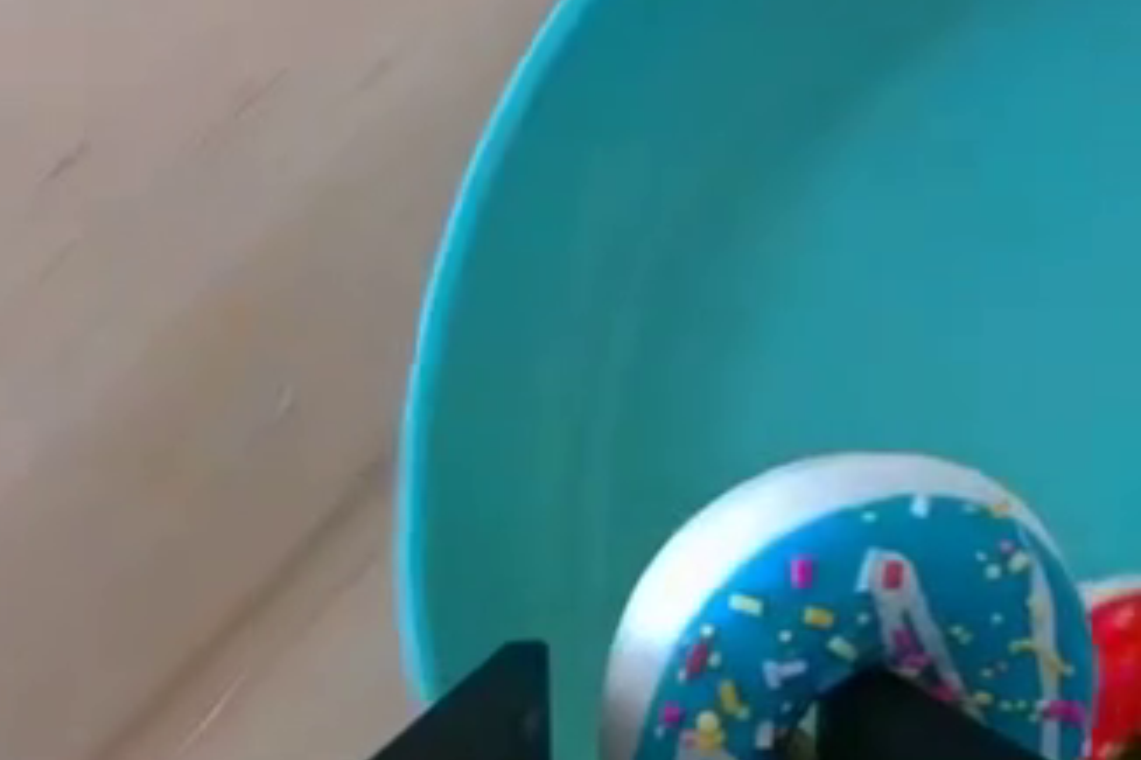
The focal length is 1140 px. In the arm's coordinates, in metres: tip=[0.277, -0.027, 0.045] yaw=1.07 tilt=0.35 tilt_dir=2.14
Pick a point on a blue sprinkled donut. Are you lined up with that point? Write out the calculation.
Blue sprinkled donut: at (869, 576)
Spot straight below the gripper: (701, 699)
Offset right in the picture ~ 0.013 m
Offset up in the picture ~ 0.013 m
Picture right, in the arm's axes = (cos(yaw), sin(yaw)) = (cos(1.07), sin(1.07)) = (0.480, 0.877)
Picture up, in the arm's axes = (-sin(yaw), cos(yaw)) = (-0.877, 0.480)
Move = offset right * picture right + offset up * picture up = 0.013 * (0.480, 0.877) + 0.013 * (-0.877, 0.480) = (-0.005, 0.018) m
New position = tip + move = (0.277, -0.027) + (-0.005, 0.018) = (0.272, -0.009) m
Length of the move = sqrt((-0.005)**2 + 0.018**2) = 0.019 m
Lined up (within 0.02 m)? 0.019 < 0.02, so yes
